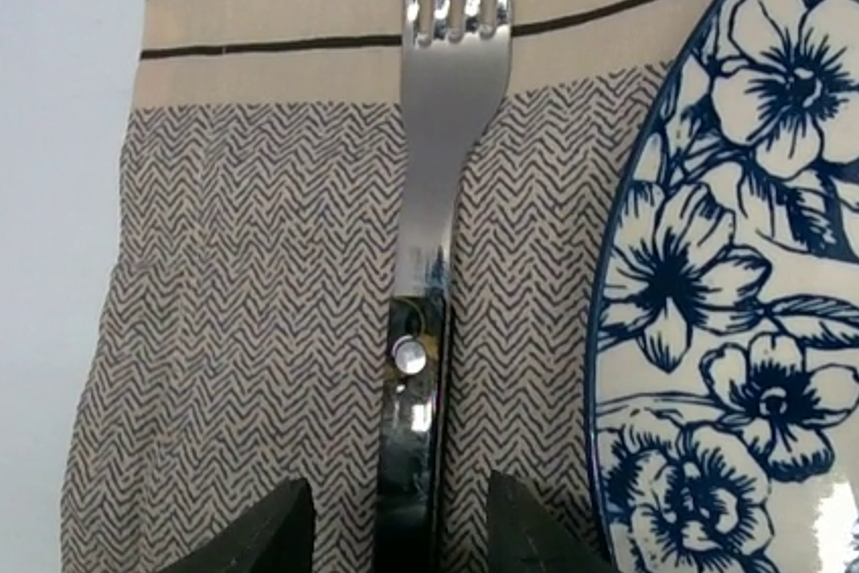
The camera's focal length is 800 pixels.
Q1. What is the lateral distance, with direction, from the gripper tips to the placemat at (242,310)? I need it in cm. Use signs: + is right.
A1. -3.5

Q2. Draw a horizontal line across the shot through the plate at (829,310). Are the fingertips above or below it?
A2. Below

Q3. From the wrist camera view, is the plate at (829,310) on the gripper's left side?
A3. No

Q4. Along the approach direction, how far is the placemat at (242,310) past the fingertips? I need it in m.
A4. 0.044

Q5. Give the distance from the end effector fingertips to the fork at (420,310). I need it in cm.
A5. 3.6

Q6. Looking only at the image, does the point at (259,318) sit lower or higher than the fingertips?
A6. Higher

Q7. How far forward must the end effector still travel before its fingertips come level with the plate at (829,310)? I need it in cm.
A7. 1.1

